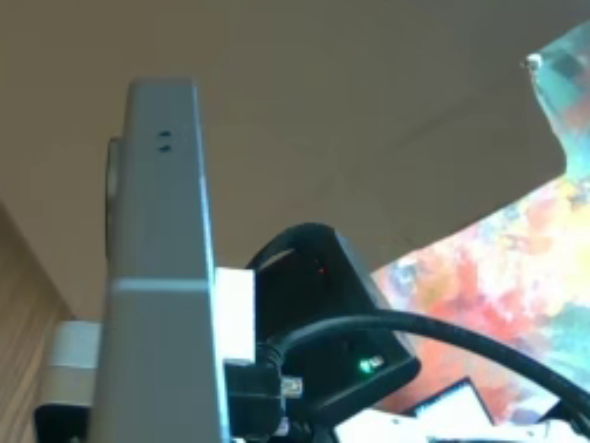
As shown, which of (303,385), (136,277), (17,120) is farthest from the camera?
(17,120)

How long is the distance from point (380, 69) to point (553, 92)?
160.3 cm

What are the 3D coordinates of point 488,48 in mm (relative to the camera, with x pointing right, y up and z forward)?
(218, 202, 932)

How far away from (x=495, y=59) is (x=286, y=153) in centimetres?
26.3

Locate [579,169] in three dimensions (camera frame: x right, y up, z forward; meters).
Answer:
(0.830, 0.155, 2.449)

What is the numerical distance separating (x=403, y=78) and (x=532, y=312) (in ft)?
5.888

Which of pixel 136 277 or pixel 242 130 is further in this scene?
pixel 242 130

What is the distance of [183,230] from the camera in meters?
0.097

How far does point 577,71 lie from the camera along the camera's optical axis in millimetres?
2369

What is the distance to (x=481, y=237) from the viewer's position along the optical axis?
249.0cm

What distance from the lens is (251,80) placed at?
3.019 feet

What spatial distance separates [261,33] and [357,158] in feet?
0.631

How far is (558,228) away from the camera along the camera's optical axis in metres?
2.494

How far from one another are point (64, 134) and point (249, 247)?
0.276 metres

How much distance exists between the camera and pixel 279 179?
3.155ft

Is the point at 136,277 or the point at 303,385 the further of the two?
the point at 303,385

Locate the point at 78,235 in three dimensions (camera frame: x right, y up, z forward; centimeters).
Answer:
(-28.4, -1.9, 96.7)

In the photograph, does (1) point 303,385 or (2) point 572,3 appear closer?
(1) point 303,385

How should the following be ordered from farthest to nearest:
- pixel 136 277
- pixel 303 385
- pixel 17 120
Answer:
pixel 17 120 > pixel 303 385 > pixel 136 277

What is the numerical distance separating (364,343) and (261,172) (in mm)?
691

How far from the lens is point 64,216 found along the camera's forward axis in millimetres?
957

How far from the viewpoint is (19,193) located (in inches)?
37.12

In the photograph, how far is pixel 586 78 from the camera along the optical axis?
7.798ft
